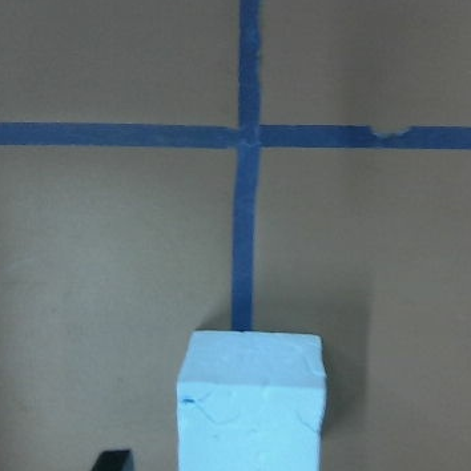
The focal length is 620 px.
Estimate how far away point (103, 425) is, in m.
0.31
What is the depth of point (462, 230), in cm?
28.2
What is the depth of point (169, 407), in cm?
30.6
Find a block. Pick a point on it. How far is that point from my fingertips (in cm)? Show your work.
Where the fingertips would meet: pixel (318, 462), depth: about 16.0 cm
Block: pixel (250, 389), depth: about 24.0 cm
Forward = object depth - fingertip depth = 24.0 - 16.0 = 8.0 cm
Right of the fingertips: about -2.0 cm
Down from the fingertips: about 0.0 cm
Total distance = sqrt(forward^2 + right^2 + down^2) = sqrt(8.0^2 + (-2.0)^2 + 0.0^2) = 8.2 cm
